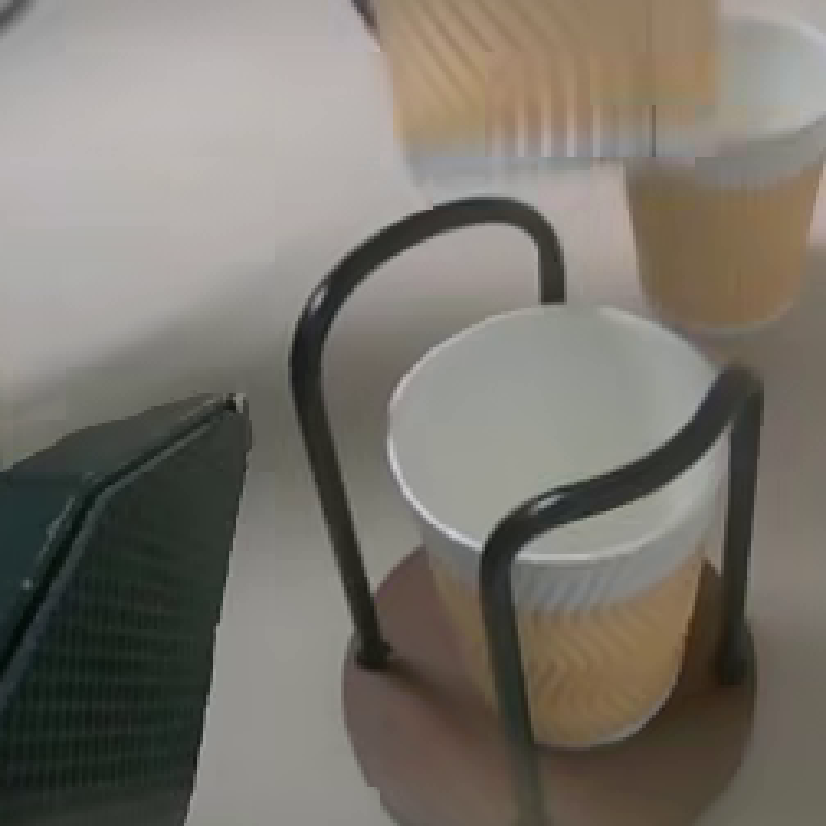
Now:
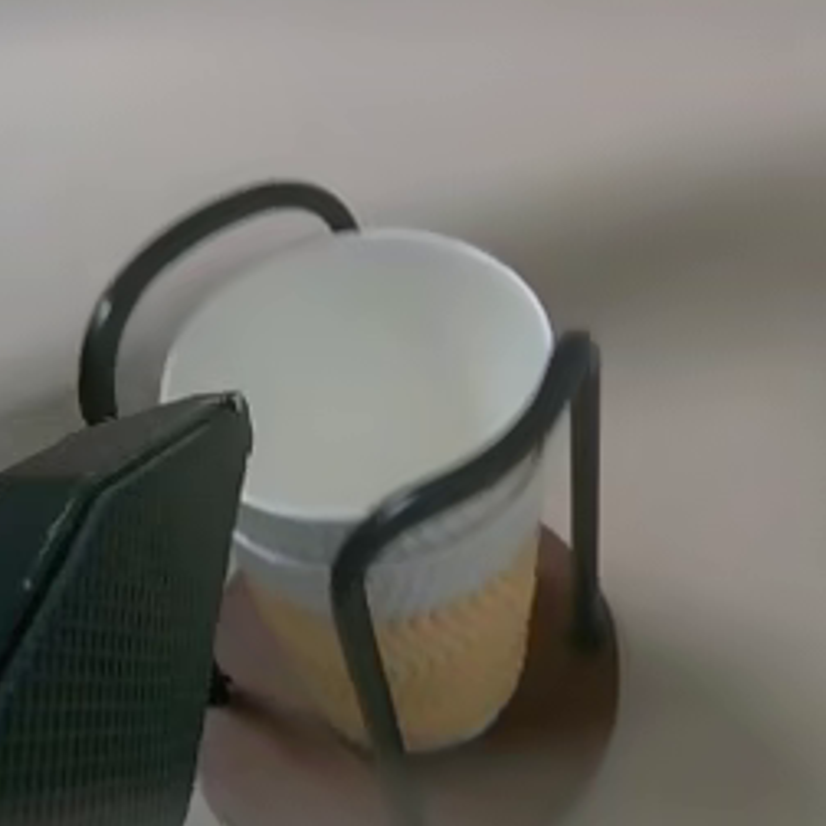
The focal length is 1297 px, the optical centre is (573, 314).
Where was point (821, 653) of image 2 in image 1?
out of view
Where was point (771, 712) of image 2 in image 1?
out of view
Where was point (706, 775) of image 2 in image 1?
out of view
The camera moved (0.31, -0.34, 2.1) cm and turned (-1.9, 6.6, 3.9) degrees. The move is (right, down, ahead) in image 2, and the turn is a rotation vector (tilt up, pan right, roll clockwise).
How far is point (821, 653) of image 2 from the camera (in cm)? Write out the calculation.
Same point in image 1: out of view, so can't triangulate
Depth by eye ≈ 30.2 cm
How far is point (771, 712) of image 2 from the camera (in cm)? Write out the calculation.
Same point in image 1: out of view, so can't triangulate
Depth by eye ≈ 29.2 cm
